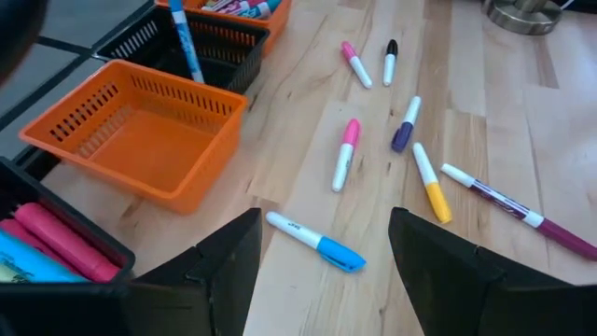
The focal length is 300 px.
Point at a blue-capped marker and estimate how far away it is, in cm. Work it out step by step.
Location: (339, 255)
Endpoints: (267, 213), (361, 268)
Span in pixels = √((361 - 267)² + (268 - 213)²) = 109 px
Physical span ≈ 8.7 cm
Depth = focal length × physical span / span in pixels = 300 × 8.7 / 109 = 23.9 cm
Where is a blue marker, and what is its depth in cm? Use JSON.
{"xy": [181, 21], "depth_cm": 27.5}
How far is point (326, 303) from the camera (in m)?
0.222
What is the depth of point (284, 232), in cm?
25.3
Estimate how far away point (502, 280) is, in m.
0.059
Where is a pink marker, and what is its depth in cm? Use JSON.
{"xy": [353, 127], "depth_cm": 31.0}
